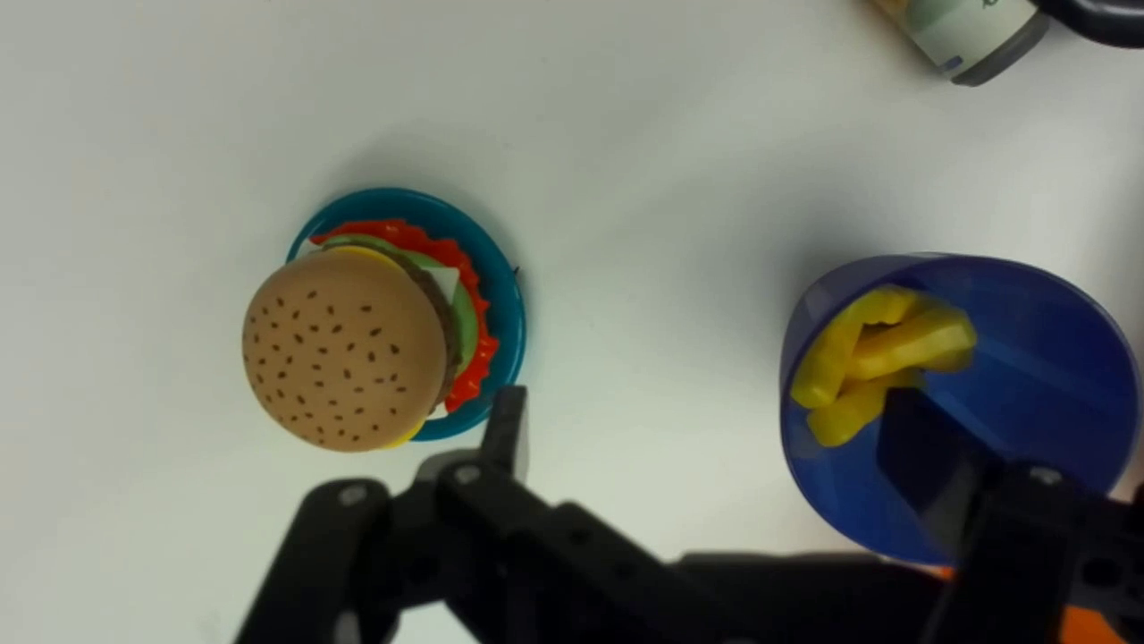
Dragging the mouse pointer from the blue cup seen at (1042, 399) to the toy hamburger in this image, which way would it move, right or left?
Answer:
left
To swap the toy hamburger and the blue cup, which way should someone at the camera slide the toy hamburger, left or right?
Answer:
right
